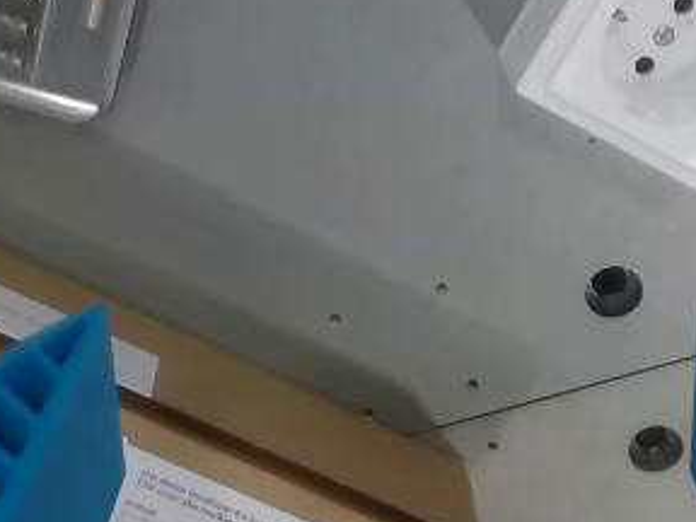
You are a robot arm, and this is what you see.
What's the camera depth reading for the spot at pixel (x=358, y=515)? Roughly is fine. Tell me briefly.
43 cm.

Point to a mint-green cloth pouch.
This image doesn't seem to have a mint-green cloth pouch in it.

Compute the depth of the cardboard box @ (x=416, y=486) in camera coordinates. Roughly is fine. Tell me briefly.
Somewhere near 45 cm.

